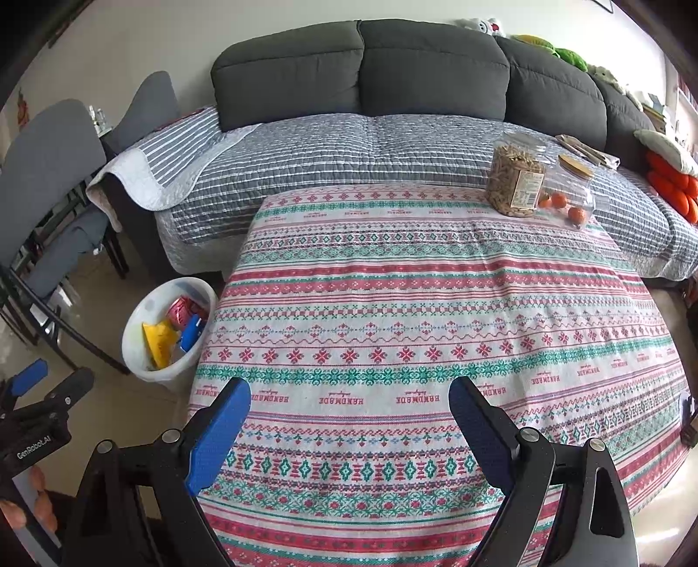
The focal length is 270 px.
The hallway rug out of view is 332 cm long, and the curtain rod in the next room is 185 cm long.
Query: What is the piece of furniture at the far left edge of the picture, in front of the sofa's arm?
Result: It's a grey chair with dark legs.
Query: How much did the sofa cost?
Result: The photo can't tell me what the sofa cost.
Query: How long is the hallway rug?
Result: 332 cm
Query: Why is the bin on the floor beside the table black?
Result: The bin isn't black; it's white.
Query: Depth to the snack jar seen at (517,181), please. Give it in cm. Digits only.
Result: 35.1
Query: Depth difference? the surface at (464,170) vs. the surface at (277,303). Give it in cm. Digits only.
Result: 14.2
